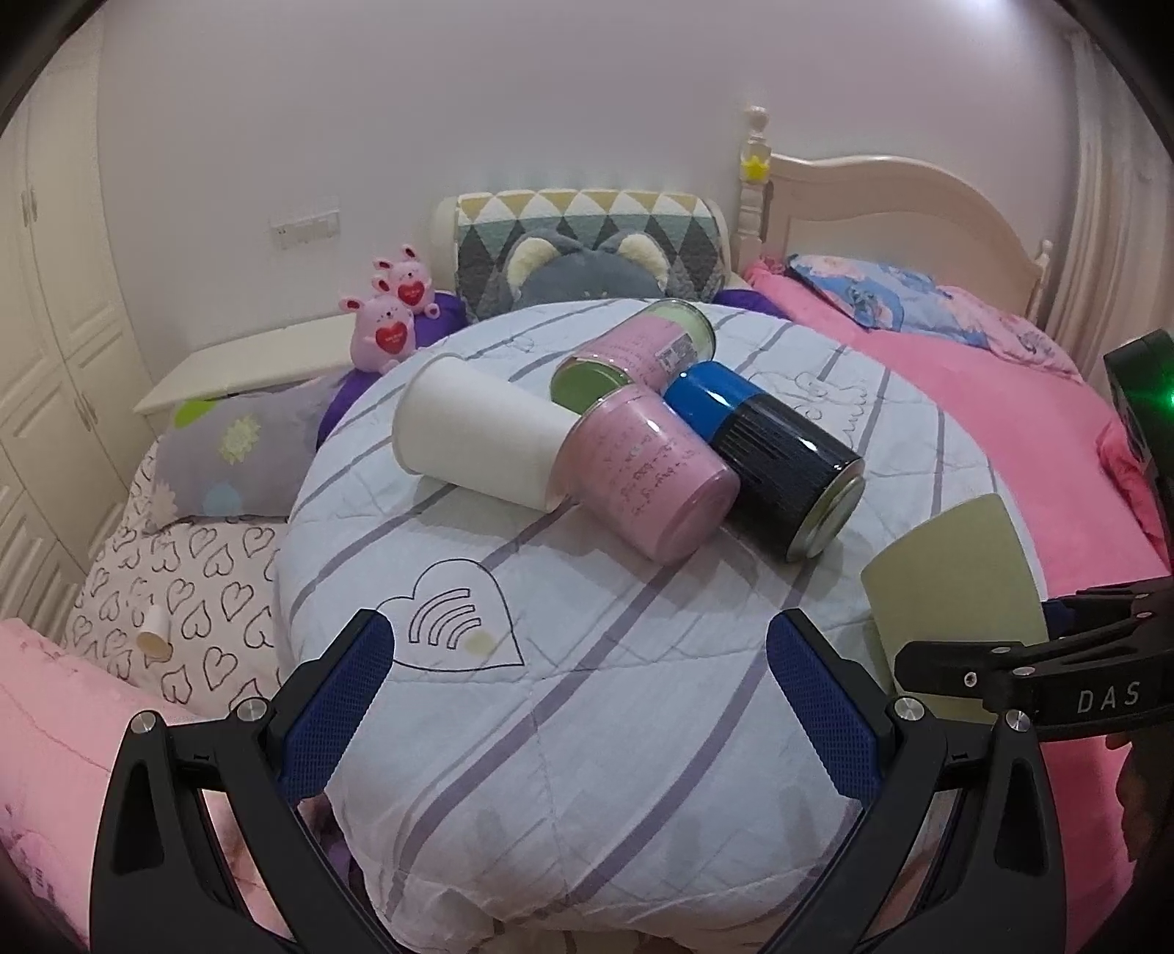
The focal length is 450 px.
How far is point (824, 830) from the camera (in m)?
0.11
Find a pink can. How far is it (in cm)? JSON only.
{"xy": [652, 478], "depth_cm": 19.0}
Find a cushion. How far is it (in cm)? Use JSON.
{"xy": [587, 696], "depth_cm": 16.3}
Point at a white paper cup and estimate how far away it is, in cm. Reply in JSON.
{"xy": [478, 439], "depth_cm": 21.6}
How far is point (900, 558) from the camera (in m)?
0.14
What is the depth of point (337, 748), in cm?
7.3
